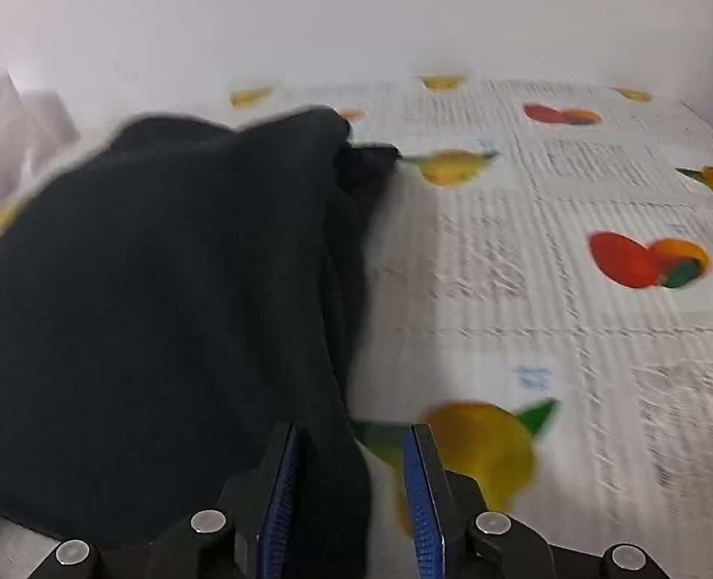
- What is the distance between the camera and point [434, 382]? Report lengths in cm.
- 18.6 cm from the camera.
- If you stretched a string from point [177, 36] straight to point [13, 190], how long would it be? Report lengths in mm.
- It comes to 368 mm.
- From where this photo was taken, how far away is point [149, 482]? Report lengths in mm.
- Point [149, 482] sits about 130 mm away.
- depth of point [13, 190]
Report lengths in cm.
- I'd estimate 57.6 cm.
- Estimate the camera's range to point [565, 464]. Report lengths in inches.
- I'd say 5.8 in.
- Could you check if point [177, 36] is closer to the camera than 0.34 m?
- no
